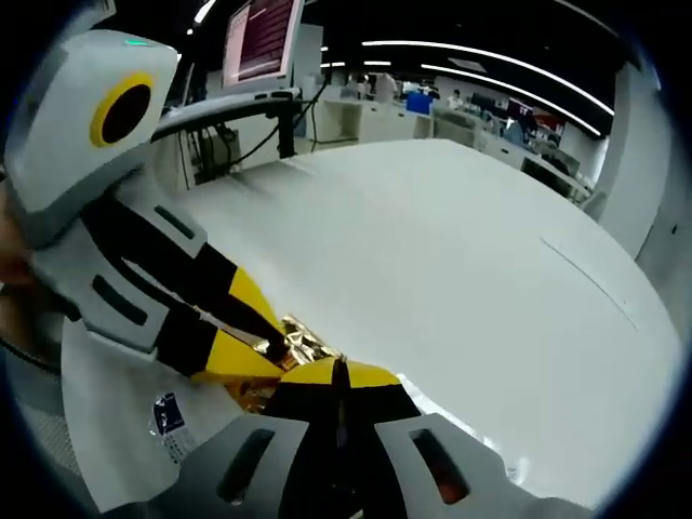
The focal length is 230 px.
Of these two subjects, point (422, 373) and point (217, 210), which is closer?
point (422, 373)

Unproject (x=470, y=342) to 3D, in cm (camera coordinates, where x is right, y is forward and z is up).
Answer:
(9.1, 13.6, -5.7)

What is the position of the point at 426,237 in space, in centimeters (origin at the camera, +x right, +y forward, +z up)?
(8.8, 22.8, 2.4)

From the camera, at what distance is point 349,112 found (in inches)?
113.29

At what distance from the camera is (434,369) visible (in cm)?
12.2

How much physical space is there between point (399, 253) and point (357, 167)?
23.8 cm

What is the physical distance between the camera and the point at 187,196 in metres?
0.28

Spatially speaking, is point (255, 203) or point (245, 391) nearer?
point (245, 391)

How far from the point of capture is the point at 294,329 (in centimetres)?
13.6

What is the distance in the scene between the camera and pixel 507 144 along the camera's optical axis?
162.6cm

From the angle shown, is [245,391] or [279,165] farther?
[279,165]

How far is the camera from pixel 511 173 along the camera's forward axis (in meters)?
0.56

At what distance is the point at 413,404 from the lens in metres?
0.07

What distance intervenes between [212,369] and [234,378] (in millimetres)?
14

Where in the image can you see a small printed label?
[168,414]

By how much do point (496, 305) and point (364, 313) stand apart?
117 millimetres

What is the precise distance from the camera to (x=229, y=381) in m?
0.08

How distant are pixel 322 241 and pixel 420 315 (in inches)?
4.29

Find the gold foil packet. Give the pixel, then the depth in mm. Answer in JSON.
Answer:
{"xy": [297, 344], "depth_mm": 128}
